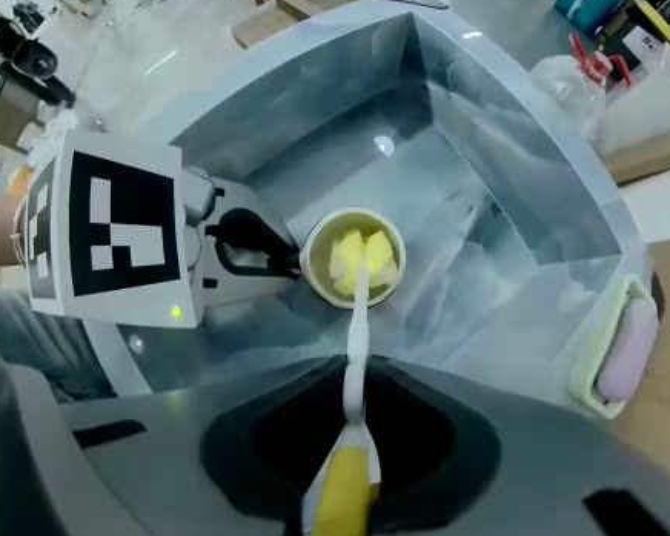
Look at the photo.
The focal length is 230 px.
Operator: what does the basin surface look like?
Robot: It's a glossy blue-grey surface with a cloudy, marble-like pattern.
Operator: the depth at the point at (x=424, y=298)?
Robot: 267mm
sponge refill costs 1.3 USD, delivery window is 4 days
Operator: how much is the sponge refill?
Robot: 1.3 USD
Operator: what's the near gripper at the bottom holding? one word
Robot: Brush
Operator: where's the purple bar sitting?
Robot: It's in a pale green holder on the right rim of the basin.
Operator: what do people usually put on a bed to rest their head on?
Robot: A pillow
Operator: Checking: how far is the point at (x=401, y=108) from my camera right now?
Robot: 261mm
